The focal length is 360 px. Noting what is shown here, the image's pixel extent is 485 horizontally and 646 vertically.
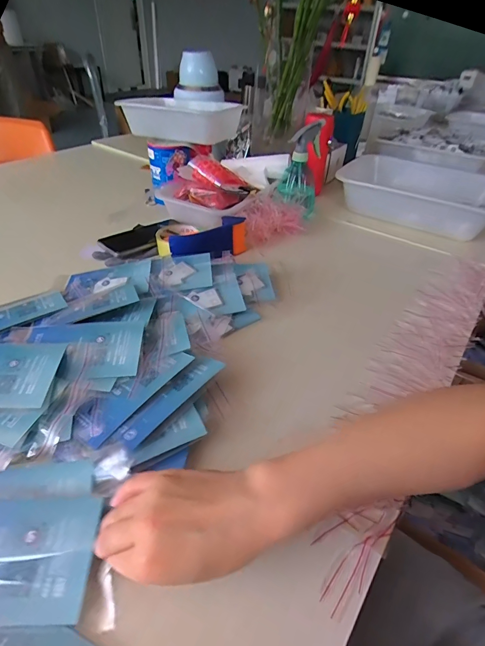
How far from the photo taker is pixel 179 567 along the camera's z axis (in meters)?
0.220

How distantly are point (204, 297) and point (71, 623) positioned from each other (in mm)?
374

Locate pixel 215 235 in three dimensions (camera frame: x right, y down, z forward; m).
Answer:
(-0.045, -0.147, 0.602)

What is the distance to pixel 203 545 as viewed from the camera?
225mm

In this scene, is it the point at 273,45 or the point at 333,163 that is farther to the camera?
the point at 333,163

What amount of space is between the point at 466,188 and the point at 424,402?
0.897m

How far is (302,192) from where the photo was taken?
0.752m

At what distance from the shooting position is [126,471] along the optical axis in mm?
310

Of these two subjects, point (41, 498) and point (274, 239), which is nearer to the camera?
point (41, 498)

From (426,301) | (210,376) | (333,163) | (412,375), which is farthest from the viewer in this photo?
(333,163)

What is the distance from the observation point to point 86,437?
1.124 ft

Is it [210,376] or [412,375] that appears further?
[412,375]

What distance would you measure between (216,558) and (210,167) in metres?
0.652

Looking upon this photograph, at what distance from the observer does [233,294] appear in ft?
1.752

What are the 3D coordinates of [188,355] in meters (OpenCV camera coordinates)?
(-0.062, 0.037, 0.411)

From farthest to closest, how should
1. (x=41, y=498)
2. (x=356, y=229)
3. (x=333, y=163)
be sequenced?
(x=333, y=163), (x=356, y=229), (x=41, y=498)

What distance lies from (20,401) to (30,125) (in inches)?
42.20

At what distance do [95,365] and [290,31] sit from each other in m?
0.713

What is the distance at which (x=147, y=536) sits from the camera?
0.737 ft

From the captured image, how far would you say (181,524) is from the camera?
22.9 cm

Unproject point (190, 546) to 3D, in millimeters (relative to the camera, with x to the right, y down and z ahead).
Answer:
(-33, 140, 224)

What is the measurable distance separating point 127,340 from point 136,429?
0.116 m

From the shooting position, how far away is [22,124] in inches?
42.28
